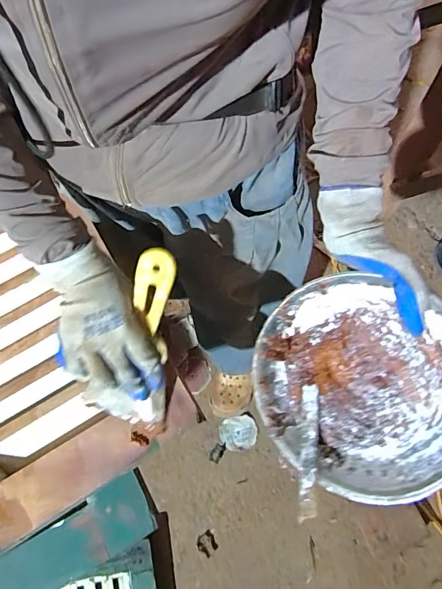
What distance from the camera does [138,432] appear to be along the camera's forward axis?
481 mm

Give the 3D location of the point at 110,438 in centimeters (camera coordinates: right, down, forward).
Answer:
(-12.3, 15.8, 47.8)

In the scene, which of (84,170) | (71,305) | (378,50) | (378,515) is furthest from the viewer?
(378,515)

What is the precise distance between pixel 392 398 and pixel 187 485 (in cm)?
84.6

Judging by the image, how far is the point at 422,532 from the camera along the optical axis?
1024mm

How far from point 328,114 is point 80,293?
29.3 cm

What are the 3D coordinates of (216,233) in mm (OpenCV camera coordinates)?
(-6, -77, 526)

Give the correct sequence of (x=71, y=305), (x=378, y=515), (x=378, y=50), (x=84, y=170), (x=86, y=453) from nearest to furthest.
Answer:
(x=378, y=50) < (x=84, y=170) < (x=71, y=305) < (x=86, y=453) < (x=378, y=515)

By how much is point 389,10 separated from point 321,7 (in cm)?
5.7

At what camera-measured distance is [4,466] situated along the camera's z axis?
48.3cm

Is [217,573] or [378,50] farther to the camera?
[217,573]

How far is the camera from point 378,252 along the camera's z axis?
376 millimetres

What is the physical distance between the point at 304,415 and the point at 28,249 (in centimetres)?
33.3

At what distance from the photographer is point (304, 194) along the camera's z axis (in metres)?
0.538

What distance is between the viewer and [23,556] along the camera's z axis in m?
0.491

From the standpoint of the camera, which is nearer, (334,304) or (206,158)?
(206,158)

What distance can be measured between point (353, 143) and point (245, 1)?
18.4cm

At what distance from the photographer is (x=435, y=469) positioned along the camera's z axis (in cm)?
40.0

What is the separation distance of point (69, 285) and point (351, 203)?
28.4cm

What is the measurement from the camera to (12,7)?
177 mm

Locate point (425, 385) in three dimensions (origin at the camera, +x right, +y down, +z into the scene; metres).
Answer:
(0.208, 0.092, 0.445)

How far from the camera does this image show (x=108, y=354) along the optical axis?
1.398 feet

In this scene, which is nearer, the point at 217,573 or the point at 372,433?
the point at 372,433
